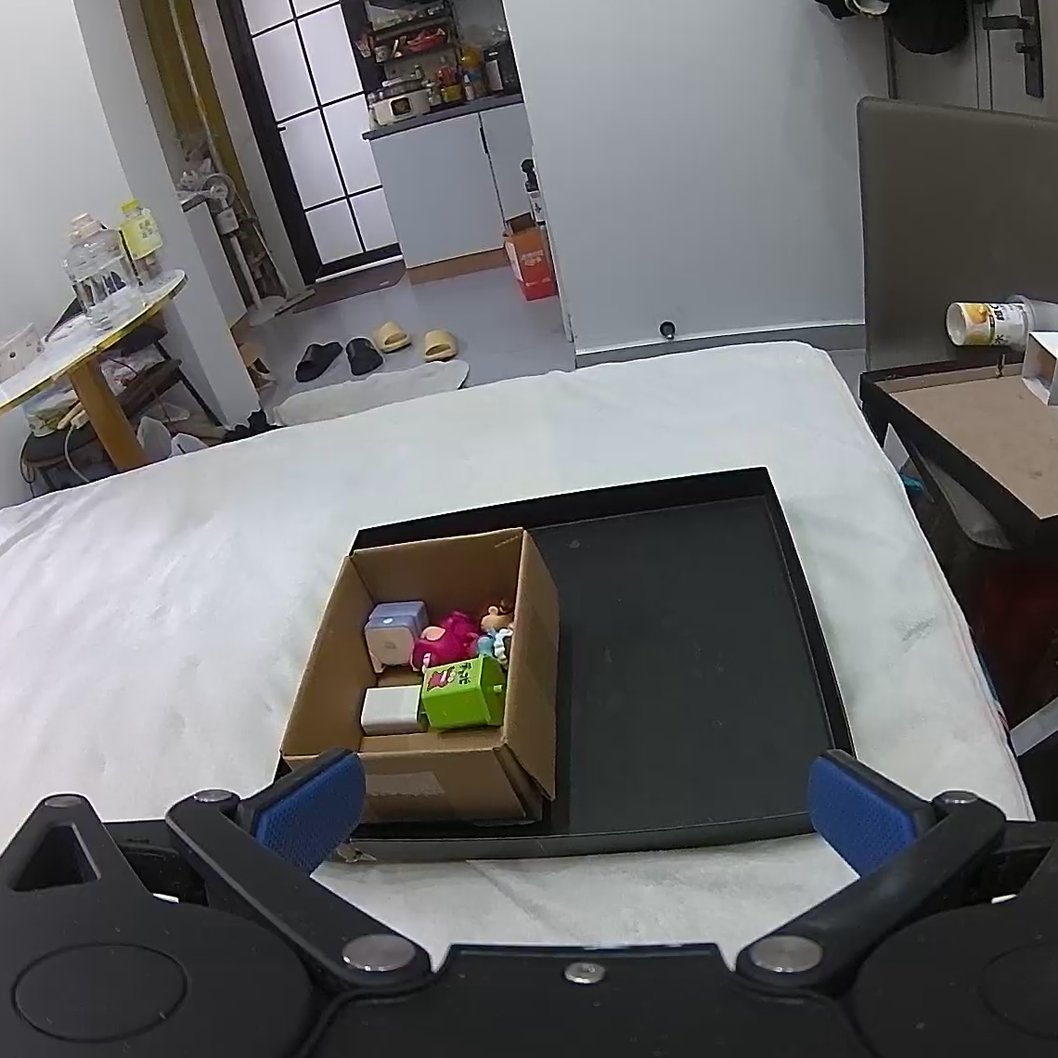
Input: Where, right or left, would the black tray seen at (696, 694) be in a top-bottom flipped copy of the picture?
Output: Right
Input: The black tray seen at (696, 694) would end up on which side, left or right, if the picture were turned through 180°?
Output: Left
